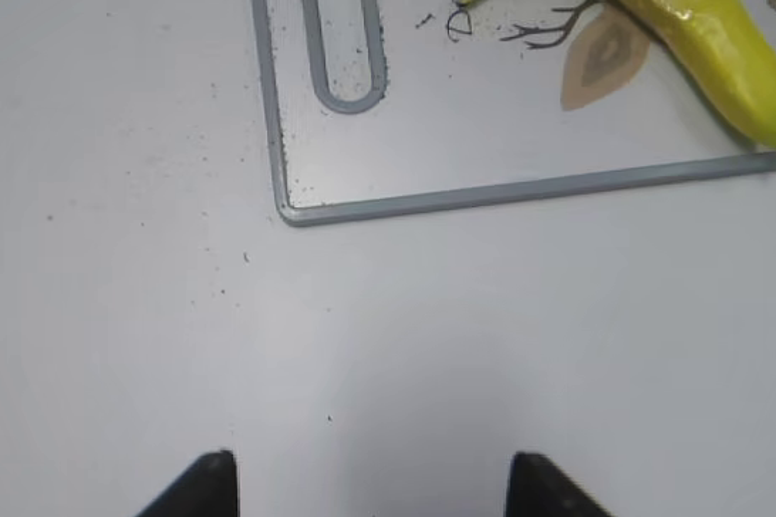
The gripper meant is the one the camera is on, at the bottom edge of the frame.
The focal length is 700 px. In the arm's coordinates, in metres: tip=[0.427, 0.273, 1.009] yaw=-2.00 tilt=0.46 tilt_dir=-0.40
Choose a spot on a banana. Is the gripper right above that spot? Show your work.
Banana: pixel (712, 36)
Where the gripper would land: (371, 429)
Offset right in the image ≈ 0.168 m
Offset up in the image ≈ 0.196 m
Image right, in the arm's axes = (cos(yaw), sin(yaw)) = (cos(-2.00), sin(-2.00)) = (-0.416, -0.909)
Image up, in the arm's axes = (-sin(yaw), cos(yaw)) = (0.909, -0.416)
Move = offset right * image right + offset up * image up = 0.168 * (-0.416, -0.909) + 0.196 * (0.909, -0.416) = (0.108, -0.234) m
New position = tip + move = (0.427, 0.273) + (0.108, -0.234) = (0.535, 0.039) m
Distance to move = sqrt(0.108^2 + (-0.234)^2) = 0.258 m
Lined up (within 0.02 m)? 0.258 >= 0.02, so no
